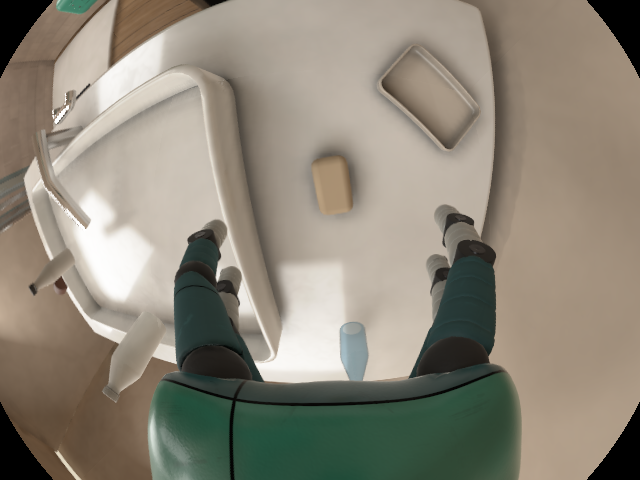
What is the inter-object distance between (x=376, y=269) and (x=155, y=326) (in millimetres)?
432

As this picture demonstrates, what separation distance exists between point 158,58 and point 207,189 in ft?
0.80

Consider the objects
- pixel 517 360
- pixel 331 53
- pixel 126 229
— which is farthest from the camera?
pixel 126 229

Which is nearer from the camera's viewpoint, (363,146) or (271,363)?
(363,146)

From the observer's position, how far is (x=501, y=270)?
0.995 ft

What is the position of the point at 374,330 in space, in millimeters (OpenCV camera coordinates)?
(113, 187, 410)

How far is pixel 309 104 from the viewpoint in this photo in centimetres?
22.9

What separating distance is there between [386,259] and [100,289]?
833 mm

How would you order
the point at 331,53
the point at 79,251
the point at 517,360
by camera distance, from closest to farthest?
1. the point at 331,53
2. the point at 517,360
3. the point at 79,251

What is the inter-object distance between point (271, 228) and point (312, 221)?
0.06m

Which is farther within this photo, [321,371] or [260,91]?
[321,371]

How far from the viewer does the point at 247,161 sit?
0.27m

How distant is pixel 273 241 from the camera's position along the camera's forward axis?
12.60 inches

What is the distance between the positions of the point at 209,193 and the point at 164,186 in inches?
3.57

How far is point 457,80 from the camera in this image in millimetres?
182

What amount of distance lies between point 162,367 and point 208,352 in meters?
3.70

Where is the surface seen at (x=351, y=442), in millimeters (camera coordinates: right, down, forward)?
(4, 27, 20)

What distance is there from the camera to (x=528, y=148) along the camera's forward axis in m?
0.20

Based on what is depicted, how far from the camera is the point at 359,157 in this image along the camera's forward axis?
25.9 centimetres

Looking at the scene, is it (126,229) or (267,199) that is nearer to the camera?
(267,199)

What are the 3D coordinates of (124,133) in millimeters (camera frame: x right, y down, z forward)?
(-339, -185, 232)

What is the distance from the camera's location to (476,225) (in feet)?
0.96

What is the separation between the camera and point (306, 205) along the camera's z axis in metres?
0.29
